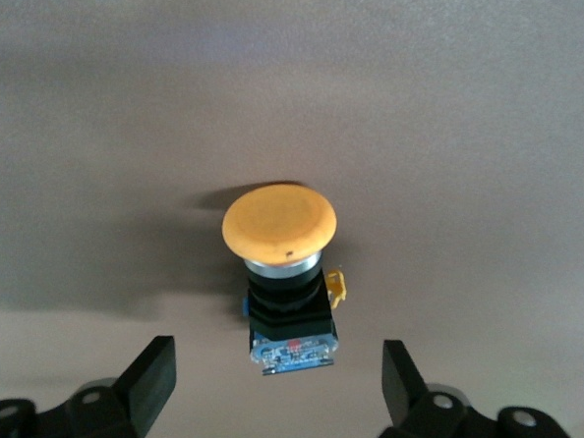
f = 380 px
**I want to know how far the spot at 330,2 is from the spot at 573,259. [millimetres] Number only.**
170

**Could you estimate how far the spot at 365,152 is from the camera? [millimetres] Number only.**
141

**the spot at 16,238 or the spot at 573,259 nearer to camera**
spot at 16,238

